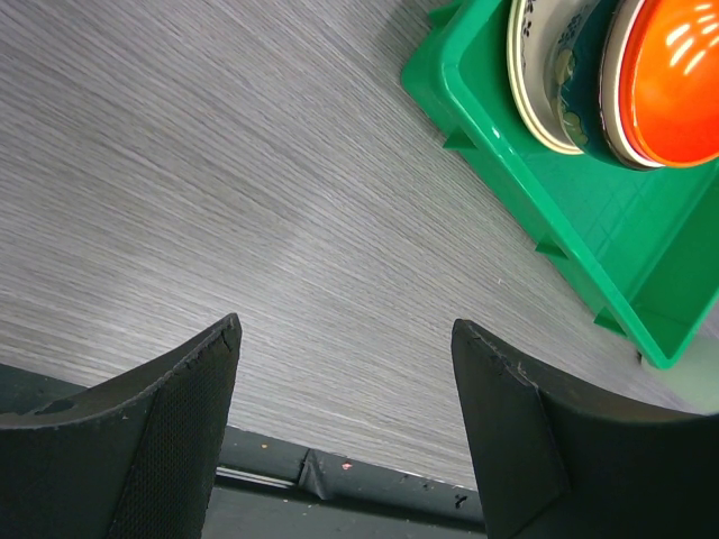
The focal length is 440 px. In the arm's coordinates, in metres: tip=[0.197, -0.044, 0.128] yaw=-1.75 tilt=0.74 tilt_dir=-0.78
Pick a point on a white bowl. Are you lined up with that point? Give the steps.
White bowl: at (535, 25)
Going straight down, the gripper lands at: (256, 250)
Offset right in the picture ~ 0.167 m
Offset up in the picture ~ 0.127 m
Picture right, in the arm's axes = (cos(yaw), sin(yaw)) = (cos(-1.75), sin(-1.75)) = (-0.178, -0.984)
Picture up, in the arm's axes = (-sin(yaw), cos(yaw)) = (0.984, -0.178)
Move = offset right * picture right + offset up * picture up = 0.167 * (-0.178, -0.984) + 0.127 * (0.984, -0.178) = (0.095, -0.187) m
Goal = tip + move = (0.197, -0.044) + (0.095, -0.187) = (0.292, -0.231) m
Distance to move = sqrt(0.095**2 + (-0.187)**2) = 0.210 m
Lined up (within 0.02 m)? 0.210 >= 0.02, so no
